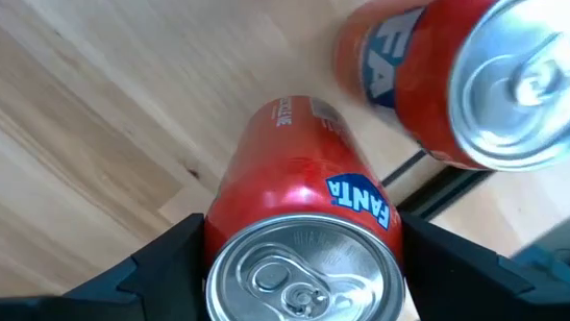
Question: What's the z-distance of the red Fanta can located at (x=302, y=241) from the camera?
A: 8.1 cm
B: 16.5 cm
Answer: A: 8.1 cm

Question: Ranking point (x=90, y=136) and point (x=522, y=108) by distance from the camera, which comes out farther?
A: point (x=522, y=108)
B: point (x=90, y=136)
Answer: B: point (x=90, y=136)

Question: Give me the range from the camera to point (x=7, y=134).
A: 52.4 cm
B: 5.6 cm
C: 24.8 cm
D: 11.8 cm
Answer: C: 24.8 cm

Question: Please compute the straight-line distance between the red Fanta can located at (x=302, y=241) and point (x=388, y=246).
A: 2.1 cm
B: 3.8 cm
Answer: A: 2.1 cm

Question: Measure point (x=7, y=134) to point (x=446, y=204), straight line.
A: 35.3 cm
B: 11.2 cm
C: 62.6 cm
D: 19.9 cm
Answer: A: 35.3 cm

